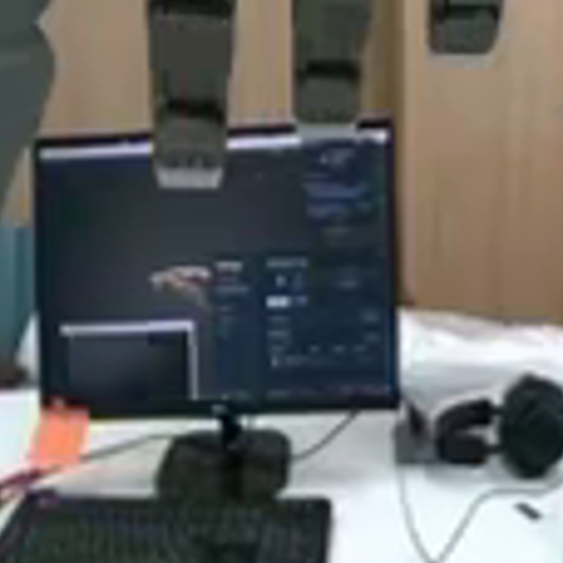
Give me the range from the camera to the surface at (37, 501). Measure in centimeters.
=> 98.6 centimeters
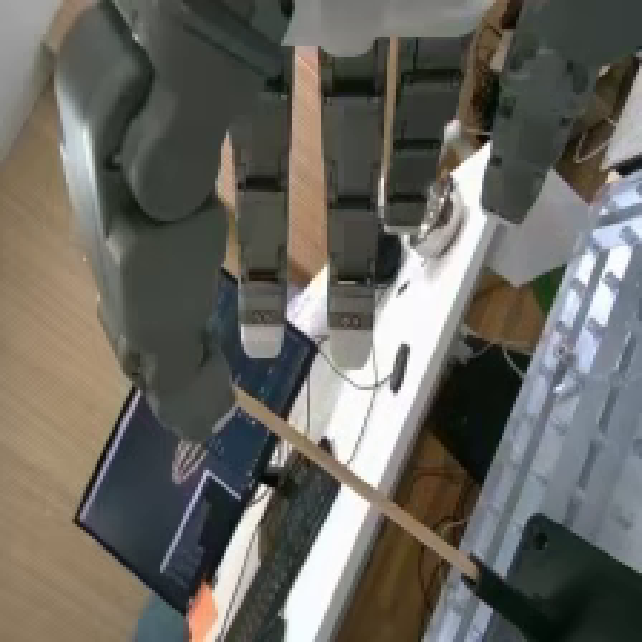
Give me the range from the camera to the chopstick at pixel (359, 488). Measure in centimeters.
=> 16.5 centimeters
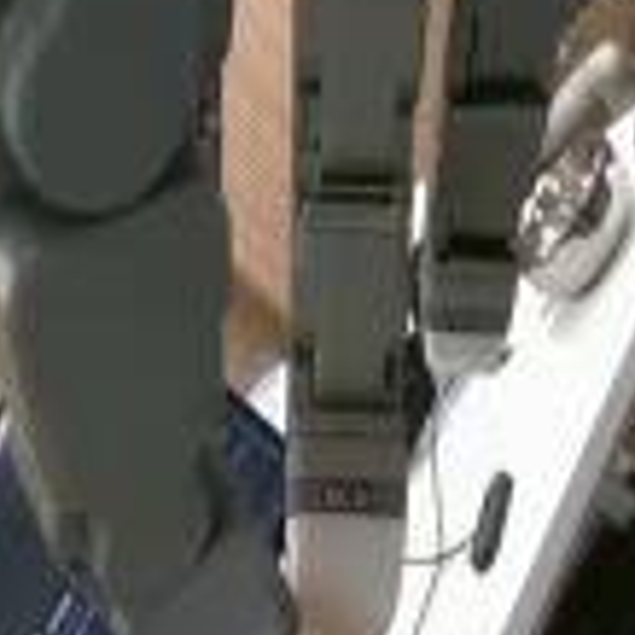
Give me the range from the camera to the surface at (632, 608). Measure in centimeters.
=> 83.3 centimeters
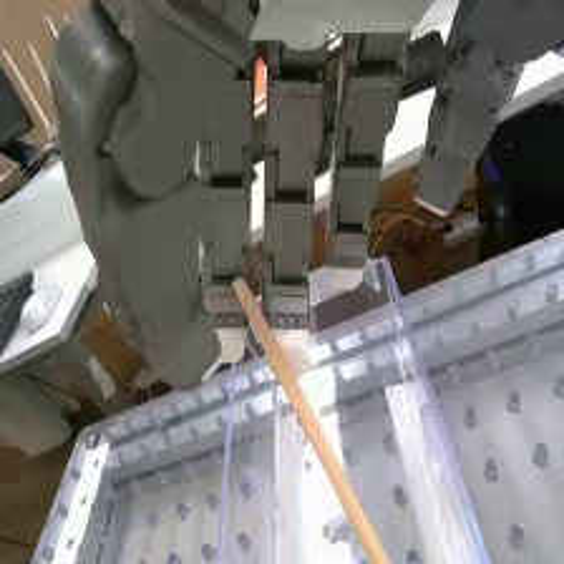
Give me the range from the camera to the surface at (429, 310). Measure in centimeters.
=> 25.9 centimeters
